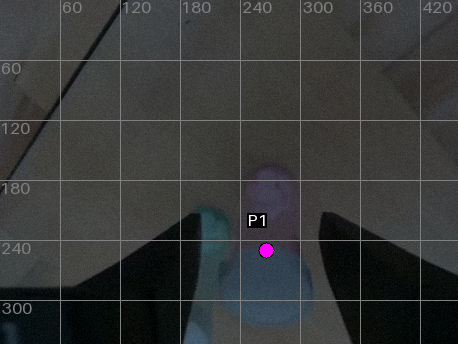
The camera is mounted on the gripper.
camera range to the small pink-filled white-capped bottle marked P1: 8.6 cm
